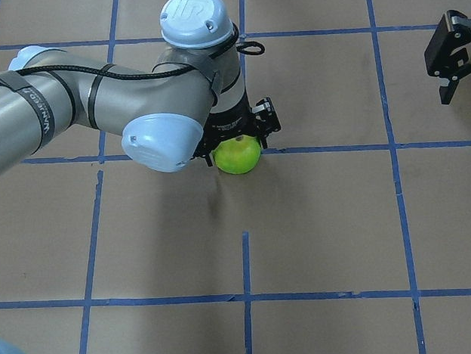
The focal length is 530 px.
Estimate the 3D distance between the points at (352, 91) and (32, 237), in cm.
58.7
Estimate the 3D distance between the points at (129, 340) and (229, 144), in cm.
32.3
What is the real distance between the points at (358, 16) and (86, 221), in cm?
61.2
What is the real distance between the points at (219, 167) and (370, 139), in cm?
25.7
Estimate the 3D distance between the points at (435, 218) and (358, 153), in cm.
15.6
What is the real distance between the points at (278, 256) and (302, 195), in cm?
10.7
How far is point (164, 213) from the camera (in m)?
0.844
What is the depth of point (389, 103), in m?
0.907
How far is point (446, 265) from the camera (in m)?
0.789
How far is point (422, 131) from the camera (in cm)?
87.9
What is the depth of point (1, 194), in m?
0.874
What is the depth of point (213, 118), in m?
0.693
